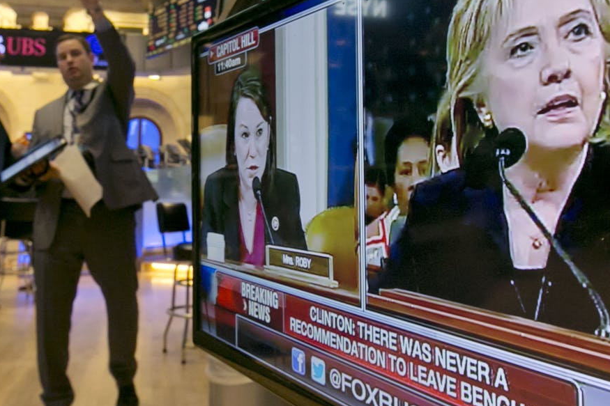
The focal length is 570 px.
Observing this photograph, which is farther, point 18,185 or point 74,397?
point 74,397

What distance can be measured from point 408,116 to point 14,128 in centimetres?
1149

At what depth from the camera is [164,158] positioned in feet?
28.3

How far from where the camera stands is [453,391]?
0.58m

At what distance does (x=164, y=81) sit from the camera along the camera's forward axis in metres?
11.1

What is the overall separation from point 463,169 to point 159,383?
9.44ft

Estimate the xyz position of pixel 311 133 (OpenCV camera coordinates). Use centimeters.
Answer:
(1, -9, 76)

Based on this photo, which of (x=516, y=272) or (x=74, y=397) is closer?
(x=516, y=272)

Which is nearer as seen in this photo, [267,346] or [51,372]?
[267,346]

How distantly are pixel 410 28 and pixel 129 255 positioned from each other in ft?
6.91

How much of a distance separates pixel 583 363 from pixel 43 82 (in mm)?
11587

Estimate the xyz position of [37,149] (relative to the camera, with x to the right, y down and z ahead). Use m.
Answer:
(-0.87, -0.17, 1.79)

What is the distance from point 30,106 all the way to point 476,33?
11.6 m

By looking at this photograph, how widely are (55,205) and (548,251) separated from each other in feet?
7.03

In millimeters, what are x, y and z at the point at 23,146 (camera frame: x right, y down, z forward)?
(-1271, -253, 2476)

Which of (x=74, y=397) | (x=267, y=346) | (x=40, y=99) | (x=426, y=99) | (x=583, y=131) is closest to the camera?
(x=583, y=131)

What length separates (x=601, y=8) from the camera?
1.52ft

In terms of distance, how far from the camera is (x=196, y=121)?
1036mm

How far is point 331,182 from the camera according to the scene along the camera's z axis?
730 mm

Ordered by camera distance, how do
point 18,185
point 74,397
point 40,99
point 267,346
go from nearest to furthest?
point 267,346
point 18,185
point 74,397
point 40,99

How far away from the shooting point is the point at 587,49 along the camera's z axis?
18.7 inches

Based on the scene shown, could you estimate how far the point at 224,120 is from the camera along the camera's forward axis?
3.09 feet

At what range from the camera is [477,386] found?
561 millimetres
